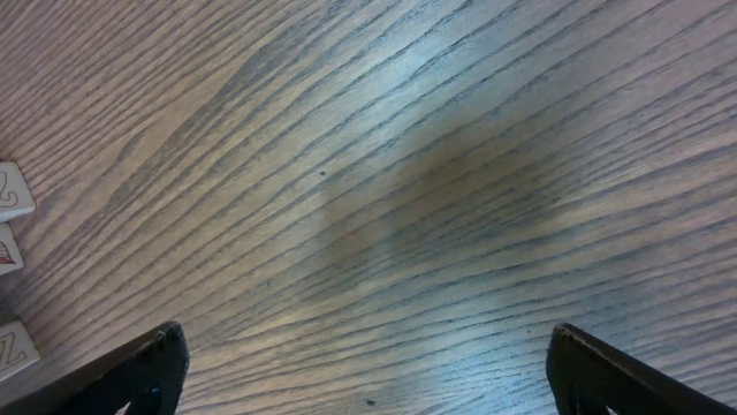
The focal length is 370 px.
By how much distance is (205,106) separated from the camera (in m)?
0.179

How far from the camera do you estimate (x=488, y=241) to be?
0.163m

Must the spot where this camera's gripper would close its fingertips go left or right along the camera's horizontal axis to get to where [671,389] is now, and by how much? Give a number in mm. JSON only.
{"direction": "right", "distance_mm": 51}

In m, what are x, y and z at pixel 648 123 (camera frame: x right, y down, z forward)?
(0.108, -0.031, 0.140)

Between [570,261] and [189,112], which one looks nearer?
[570,261]

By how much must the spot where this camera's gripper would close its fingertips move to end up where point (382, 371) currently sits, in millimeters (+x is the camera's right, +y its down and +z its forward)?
(9, 49, 94)

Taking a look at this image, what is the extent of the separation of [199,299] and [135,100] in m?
0.109

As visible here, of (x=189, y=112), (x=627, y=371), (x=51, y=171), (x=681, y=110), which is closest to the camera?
(x=627, y=371)

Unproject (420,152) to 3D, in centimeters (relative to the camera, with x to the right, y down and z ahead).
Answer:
(2.4, -2.3, 16.1)

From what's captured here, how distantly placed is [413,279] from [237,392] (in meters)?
0.127

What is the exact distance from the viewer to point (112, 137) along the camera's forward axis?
0.641 ft

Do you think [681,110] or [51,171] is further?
[51,171]

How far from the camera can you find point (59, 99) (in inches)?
7.79

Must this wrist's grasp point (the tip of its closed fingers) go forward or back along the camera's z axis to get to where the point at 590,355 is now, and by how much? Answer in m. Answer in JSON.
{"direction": "back", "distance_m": 0.017}

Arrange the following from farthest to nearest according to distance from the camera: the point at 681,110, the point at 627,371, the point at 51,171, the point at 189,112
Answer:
the point at 51,171 > the point at 189,112 > the point at 681,110 > the point at 627,371

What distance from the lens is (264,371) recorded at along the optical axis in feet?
0.676

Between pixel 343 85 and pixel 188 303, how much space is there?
14.7cm

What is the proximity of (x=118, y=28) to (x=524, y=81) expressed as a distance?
191mm

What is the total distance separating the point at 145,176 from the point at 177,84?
0.053 metres

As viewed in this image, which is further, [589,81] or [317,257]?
[317,257]

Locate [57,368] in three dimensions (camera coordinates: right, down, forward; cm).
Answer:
(-20.3, 10.7, 24.4)

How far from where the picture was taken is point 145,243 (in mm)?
206

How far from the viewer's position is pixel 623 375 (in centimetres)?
6.8

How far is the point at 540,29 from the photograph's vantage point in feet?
0.464

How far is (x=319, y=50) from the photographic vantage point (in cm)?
16.2

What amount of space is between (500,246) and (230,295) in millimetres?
140

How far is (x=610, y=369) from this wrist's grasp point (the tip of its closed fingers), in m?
0.053
